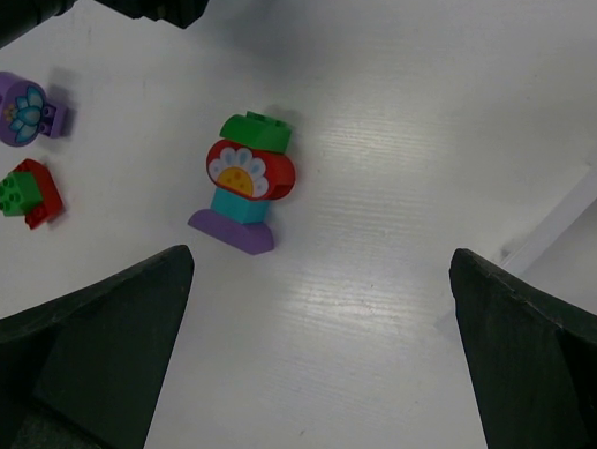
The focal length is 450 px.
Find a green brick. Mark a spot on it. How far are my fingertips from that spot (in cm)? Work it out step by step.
Where the fingertips would meet: at (319, 258), depth ~ 14.9 cm
Green brick: at (17, 193), depth ~ 41.4 cm
Forward = object depth - fingertip depth = 41.4 - 14.9 = 26.5 cm
Right of the fingertips ~ -28.9 cm
Down from the fingertips ~ -2.6 cm
Distance = sqrt(forward**2 + right**2 + down**2) = sqrt(26.5**2 + (-28.9)**2 + (-2.6)**2) = 39.3 cm
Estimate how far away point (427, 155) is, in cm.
31.8
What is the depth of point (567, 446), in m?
0.074
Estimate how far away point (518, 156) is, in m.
0.297
